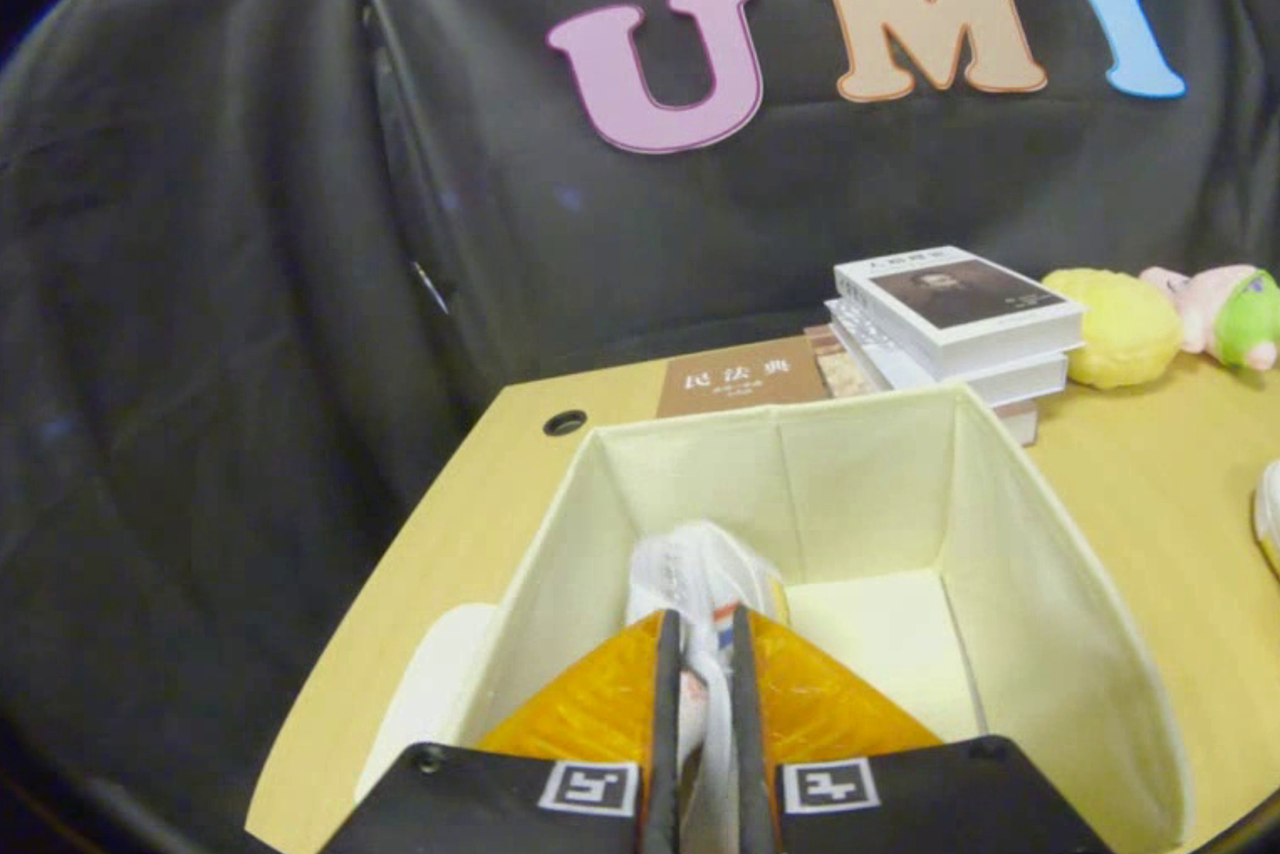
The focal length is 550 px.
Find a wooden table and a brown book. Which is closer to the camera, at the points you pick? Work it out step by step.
Wooden table: at (1171, 484), depth ≈ 35.2 cm
Brown book: at (744, 378), depth ≈ 58.9 cm
Depths: 35.2 < 58.9
Answer: wooden table
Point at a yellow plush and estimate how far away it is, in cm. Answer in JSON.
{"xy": [1113, 329], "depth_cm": 45.3}
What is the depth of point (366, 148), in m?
0.717
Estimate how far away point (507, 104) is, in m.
0.744
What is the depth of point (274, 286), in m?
0.611
